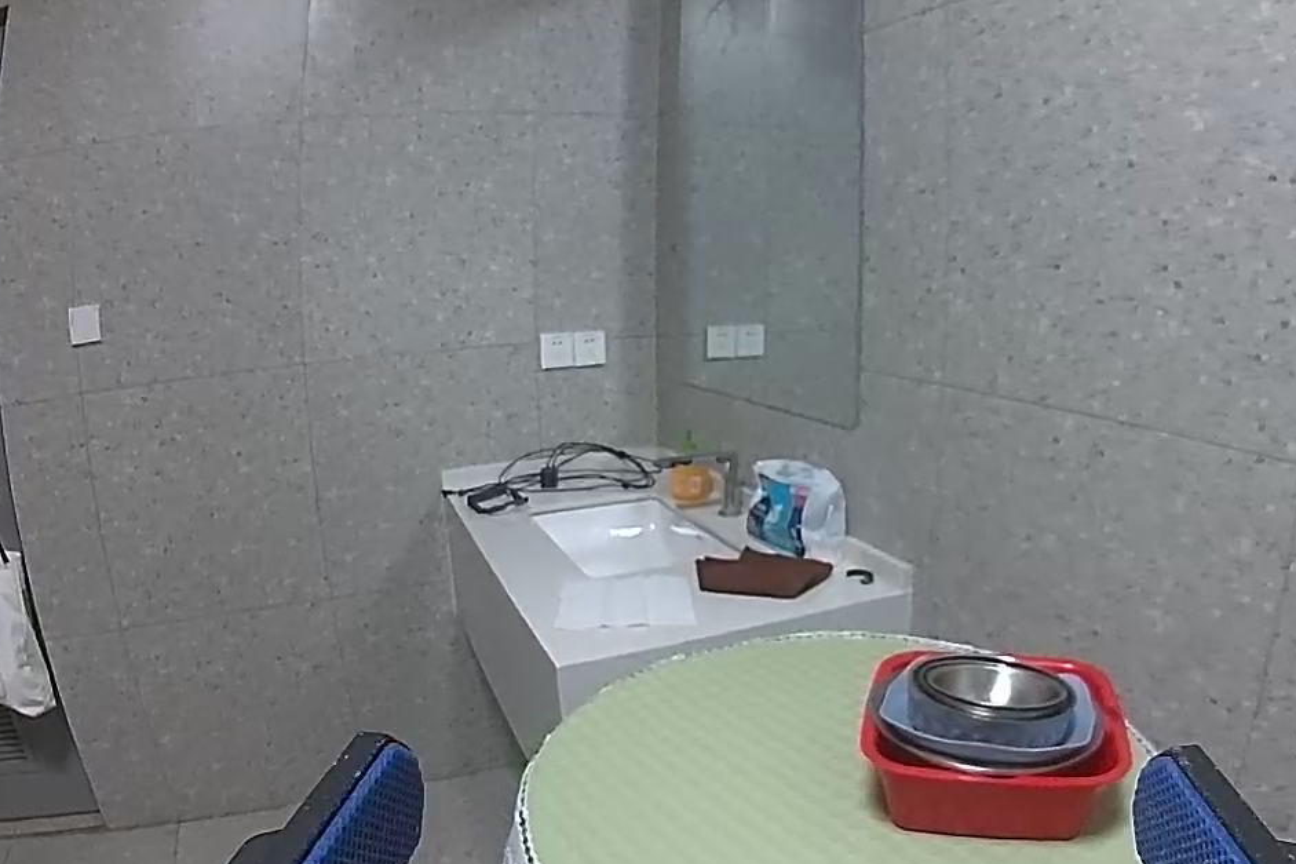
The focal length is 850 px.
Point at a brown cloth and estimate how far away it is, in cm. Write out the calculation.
Pixel: (759, 572)
Edge pixels: (695, 567), (824, 579)
Apparent span = √((824 − 695)² + (579 − 567)²) = 130 px
Physical span ≈ 22.1 cm
Depth = focal length × physical span / apparent span = 850 × 22.1 / 130 = 144.5 cm
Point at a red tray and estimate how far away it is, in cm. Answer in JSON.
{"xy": [927, 797], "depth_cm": 63.5}
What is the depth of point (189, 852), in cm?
170.2
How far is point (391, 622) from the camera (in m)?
2.034
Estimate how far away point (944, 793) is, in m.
0.630
